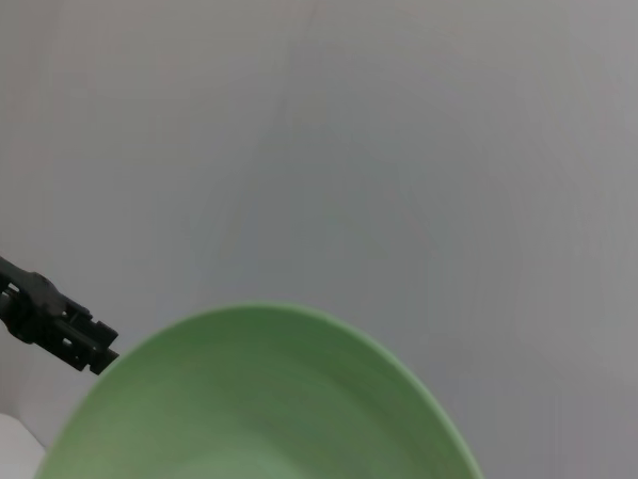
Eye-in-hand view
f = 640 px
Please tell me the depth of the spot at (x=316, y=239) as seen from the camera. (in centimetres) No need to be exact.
roughly 62 cm
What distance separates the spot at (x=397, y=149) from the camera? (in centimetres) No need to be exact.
roughly 57 cm
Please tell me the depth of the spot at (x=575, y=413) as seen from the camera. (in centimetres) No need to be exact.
roughly 46 cm
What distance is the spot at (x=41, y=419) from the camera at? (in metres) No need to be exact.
roughly 0.88 m
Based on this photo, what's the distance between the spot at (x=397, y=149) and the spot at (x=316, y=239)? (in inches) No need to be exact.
roughly 5 in
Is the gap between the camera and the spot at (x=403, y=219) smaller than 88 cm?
yes
